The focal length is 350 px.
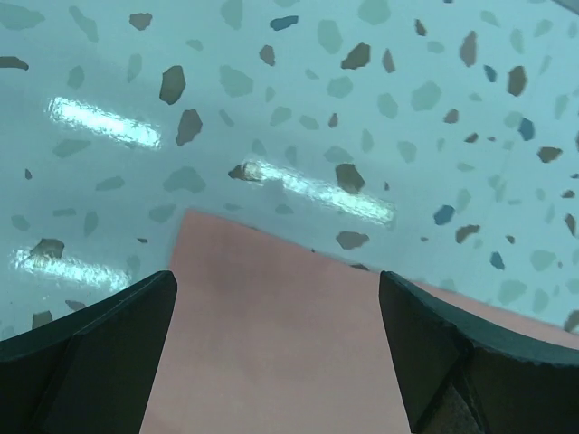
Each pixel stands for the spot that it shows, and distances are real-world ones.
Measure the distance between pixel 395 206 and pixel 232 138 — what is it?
109mm

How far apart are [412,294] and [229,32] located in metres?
0.16

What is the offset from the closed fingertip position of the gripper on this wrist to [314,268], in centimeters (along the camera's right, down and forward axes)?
(2.0, 0.5, 7.1)

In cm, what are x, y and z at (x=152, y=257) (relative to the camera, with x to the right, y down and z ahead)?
(-8.1, 2.1, 19.9)

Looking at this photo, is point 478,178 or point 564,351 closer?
point 564,351

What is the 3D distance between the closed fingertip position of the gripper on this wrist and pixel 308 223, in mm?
71

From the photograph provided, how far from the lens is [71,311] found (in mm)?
194

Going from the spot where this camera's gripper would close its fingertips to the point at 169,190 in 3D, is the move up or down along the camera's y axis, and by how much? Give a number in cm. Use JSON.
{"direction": "up", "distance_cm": 4.1}

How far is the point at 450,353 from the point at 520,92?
21.8 cm

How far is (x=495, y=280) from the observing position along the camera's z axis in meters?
0.25

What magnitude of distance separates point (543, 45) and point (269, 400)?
29.2 centimetres

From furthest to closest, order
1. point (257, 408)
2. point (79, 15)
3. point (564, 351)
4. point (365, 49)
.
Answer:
1. point (257, 408)
2. point (365, 49)
3. point (79, 15)
4. point (564, 351)

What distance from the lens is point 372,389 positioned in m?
0.24

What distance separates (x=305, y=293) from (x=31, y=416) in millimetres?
165

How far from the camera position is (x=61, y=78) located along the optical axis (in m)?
0.18

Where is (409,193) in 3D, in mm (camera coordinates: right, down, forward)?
(73, -17, 224)

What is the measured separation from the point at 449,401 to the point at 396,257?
151 millimetres

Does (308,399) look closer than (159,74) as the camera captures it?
No

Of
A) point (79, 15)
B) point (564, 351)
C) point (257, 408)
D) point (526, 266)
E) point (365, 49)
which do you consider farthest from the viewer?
point (526, 266)

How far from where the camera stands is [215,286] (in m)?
0.21

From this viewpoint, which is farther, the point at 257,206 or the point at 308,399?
the point at 308,399

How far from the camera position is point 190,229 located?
20.0cm

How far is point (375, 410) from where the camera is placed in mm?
246

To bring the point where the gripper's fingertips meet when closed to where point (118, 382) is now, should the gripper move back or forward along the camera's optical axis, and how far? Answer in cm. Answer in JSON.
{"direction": "back", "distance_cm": 5.0}

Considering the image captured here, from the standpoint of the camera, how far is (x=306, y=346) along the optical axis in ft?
0.74

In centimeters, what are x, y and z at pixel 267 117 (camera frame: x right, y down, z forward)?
(-1.6, -5.8, 19.9)

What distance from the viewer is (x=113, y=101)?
182 mm
